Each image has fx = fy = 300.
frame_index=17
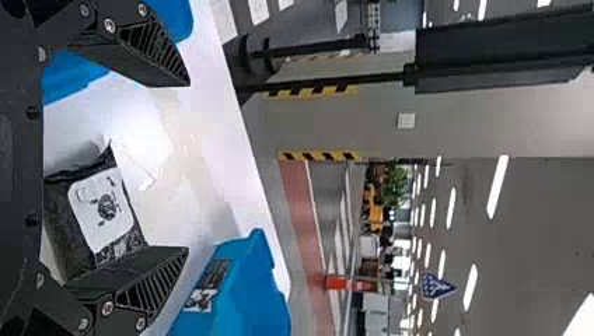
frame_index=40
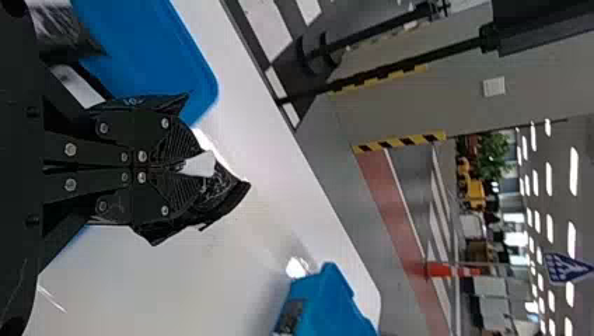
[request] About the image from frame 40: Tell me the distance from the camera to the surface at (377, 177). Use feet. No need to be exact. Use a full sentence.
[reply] The distance from the camera to the surface at (377, 177) is 11 feet.
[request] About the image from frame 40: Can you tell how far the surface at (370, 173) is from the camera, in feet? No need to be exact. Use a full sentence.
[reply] The surface at (370, 173) appears at a camera distance of 10 feet.
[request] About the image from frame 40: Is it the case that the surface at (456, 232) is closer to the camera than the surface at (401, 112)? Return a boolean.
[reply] false
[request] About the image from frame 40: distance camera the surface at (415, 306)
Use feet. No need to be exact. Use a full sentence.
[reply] The camera is separated from the surface at (415, 306) by 13 feet.
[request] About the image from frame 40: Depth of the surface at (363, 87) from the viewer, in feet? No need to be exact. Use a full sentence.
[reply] The camera's distance to the surface at (363, 87) comes out to 8 feet.
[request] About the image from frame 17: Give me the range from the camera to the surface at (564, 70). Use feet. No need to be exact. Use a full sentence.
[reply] The camera sees the surface at (564, 70) at a depth of 5 feet.
